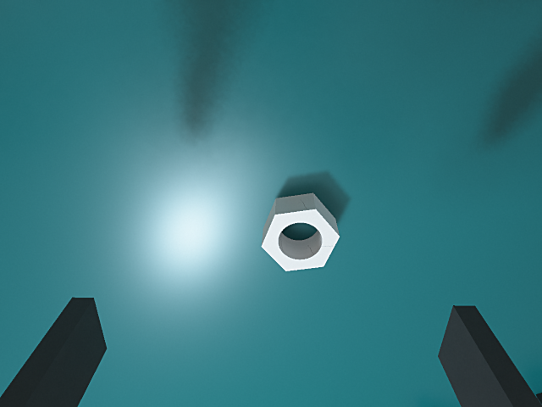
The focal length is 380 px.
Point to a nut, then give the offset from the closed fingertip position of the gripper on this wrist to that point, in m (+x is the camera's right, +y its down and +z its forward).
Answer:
(300,249), offset (0.011, -0.014, 0.051)

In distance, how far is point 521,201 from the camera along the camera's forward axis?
14.6cm

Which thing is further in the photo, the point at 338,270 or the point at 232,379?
the point at 232,379

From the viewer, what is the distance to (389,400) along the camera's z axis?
0.202m

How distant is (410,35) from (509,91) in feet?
0.132

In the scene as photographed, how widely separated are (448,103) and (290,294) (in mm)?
101

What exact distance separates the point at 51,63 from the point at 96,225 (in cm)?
6.4

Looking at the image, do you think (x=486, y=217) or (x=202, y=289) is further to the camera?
(x=202, y=289)

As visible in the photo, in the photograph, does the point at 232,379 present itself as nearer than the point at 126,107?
No

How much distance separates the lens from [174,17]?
0.395ft

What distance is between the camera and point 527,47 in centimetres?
12.1

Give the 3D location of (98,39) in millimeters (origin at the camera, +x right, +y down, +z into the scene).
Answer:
(-57, -54, 124)

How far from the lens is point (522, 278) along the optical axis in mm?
163

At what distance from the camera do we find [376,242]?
15.7cm

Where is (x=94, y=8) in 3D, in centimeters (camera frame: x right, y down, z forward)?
(-5.6, -6.2, 12.0)

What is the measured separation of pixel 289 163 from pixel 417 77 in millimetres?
52

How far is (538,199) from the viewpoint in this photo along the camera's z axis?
145 millimetres

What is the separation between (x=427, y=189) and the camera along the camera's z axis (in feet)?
0.475
